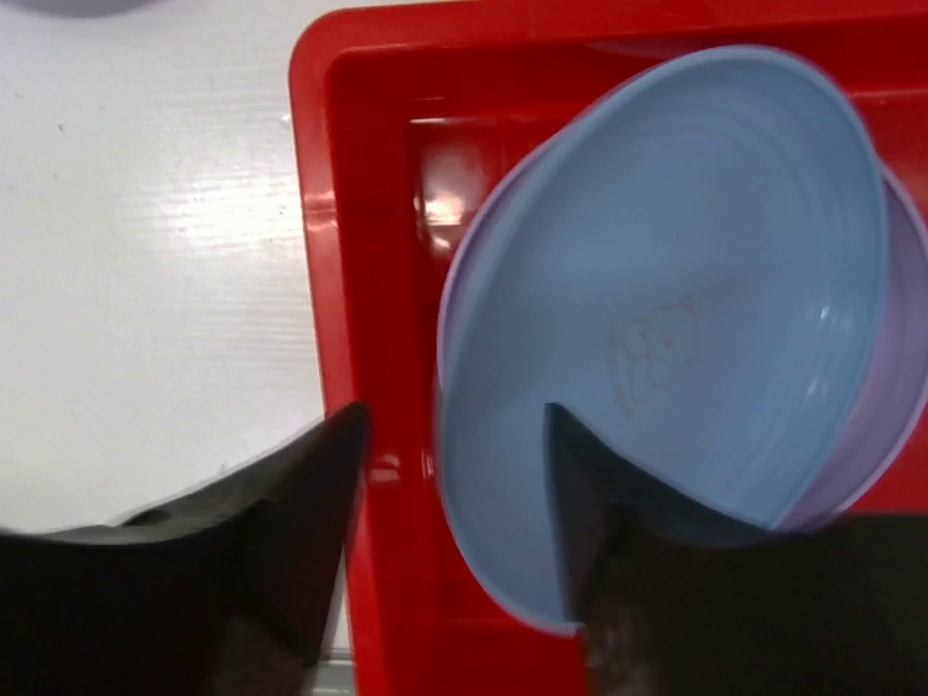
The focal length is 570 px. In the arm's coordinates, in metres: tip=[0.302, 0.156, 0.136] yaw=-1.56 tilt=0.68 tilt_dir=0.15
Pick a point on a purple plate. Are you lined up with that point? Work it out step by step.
Purple plate: at (902, 364)
Spot straight below the gripper: (495, 333)
Gap right in the picture: about 0.176 m
Gap up in the picture: about -0.009 m
Picture right, in the arm's axes = (cos(yaw), sin(yaw)) = (cos(-1.56), sin(-1.56)) = (0.011, -1.000)
Picture up, in the arm's axes = (-sin(yaw), cos(yaw)) = (1.000, 0.011)
Move = gap right * picture right + gap up * picture up = 0.176 * (0.011, -1.000) + (-0.009) * (1.000, 0.011) = (-0.007, -0.176) m
New position = tip + move = (0.302, 0.156) + (-0.007, -0.176) = (0.295, -0.020) m
Length of the move = sqrt((-0.007)^2 + (-0.176)^2) = 0.176 m
Lined up (within 0.02 m)? 0.176 >= 0.02, so no
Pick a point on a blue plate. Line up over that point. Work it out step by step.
Blue plate: at (667, 290)
Spot straight below the gripper: (495, 333)
Gap right in the picture: about 0.072 m
Gap up in the picture: about 0.023 m
Picture right, in the arm's axes = (cos(yaw), sin(yaw)) = (cos(-1.56), sin(-1.56)) = (0.011, -1.000)
Picture up, in the arm's axes = (-sin(yaw), cos(yaw)) = (1.000, 0.011)
Move = gap right * picture right + gap up * picture up = 0.072 * (0.011, -1.000) + 0.023 * (1.000, 0.011) = (0.024, -0.072) m
New position = tip + move = (0.302, 0.156) + (0.024, -0.072) = (0.326, 0.084) m
Length of the move = sqrt(0.024^2 + (-0.072)^2) = 0.076 m
Lined up to begin with (within 0.02 m)? 0.076 >= 0.02, so no
